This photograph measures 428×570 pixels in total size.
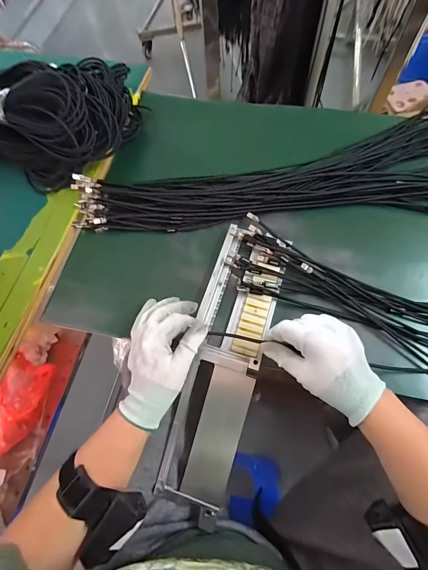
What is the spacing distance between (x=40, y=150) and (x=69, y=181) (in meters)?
0.060

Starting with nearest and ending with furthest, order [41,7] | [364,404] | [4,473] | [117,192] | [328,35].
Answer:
[364,404] < [117,192] < [4,473] < [328,35] < [41,7]

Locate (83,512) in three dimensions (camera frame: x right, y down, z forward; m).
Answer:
(-0.133, 0.231, 0.300)

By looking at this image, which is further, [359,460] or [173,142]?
[173,142]

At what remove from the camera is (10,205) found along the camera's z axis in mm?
741

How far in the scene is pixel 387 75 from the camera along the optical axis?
0.896 meters

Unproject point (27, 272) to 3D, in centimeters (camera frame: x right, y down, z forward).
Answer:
(-28.4, -1.9, 44.9)

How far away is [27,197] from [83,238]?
406mm

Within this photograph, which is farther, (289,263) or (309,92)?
(309,92)

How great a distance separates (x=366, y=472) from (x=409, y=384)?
0.122 meters

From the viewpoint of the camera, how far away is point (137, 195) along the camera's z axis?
483mm

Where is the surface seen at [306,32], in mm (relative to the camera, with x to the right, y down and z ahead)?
(226, -621, 723)

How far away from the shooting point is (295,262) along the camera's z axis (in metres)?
0.431

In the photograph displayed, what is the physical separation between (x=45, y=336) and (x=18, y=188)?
0.378m

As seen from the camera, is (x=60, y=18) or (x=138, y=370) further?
(x=60, y=18)

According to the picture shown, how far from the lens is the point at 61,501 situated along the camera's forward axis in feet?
0.980

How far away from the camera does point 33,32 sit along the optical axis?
1859 mm

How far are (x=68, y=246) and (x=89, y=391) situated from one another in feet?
1.551

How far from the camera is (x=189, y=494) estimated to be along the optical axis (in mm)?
379

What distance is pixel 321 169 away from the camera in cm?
48.6

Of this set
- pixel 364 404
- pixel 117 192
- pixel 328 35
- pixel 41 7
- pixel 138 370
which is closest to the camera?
pixel 364 404

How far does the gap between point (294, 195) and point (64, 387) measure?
684 mm

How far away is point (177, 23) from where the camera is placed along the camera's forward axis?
1673 mm
